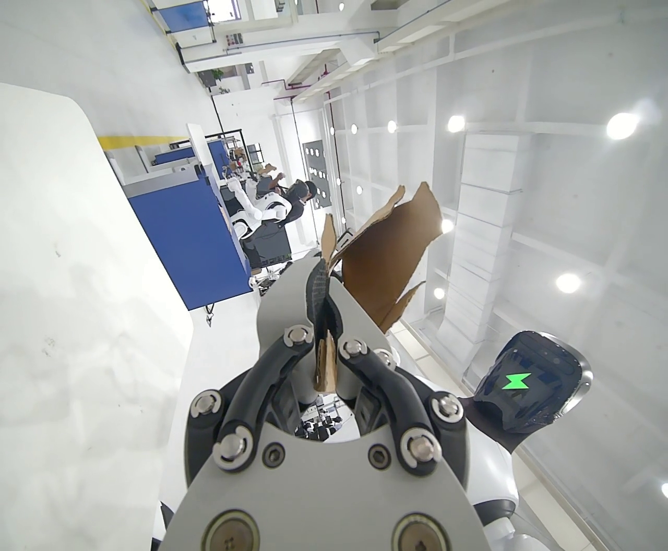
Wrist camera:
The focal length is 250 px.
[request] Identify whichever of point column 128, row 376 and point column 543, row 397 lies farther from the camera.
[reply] Point column 543, row 397
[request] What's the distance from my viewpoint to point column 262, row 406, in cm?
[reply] 7.1 cm
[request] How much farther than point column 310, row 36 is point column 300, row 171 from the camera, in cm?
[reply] 305.3 cm
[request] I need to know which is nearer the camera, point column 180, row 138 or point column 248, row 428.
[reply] Point column 248, row 428
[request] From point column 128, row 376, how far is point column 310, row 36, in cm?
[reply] 623.7 cm
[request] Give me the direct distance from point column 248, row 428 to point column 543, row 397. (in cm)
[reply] 64.8 cm
